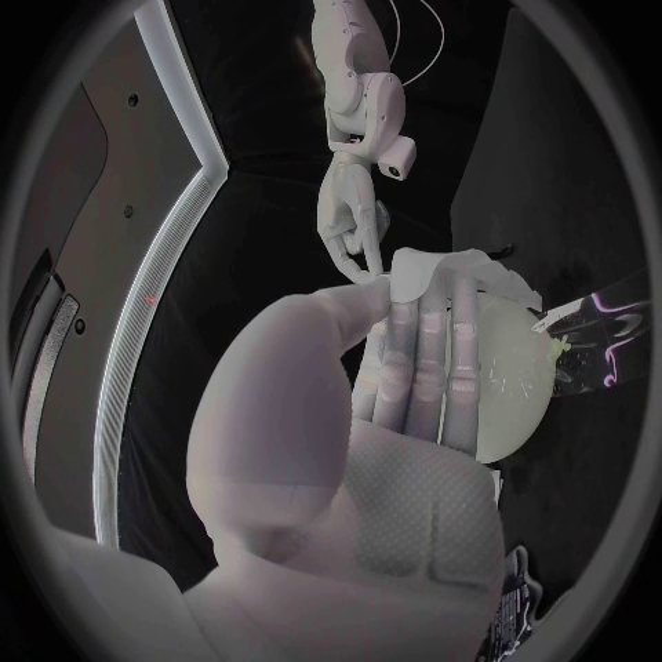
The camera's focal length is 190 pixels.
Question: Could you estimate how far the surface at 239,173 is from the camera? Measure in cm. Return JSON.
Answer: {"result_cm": 113.1}

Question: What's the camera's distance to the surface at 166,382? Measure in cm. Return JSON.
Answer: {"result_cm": 79.3}

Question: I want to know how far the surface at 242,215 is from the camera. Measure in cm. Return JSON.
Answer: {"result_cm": 100.2}

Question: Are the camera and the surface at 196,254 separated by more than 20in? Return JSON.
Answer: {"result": true}

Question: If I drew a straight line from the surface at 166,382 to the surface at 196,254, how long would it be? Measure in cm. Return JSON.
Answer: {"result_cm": 65.4}

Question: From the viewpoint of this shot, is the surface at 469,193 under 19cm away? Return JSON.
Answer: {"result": false}

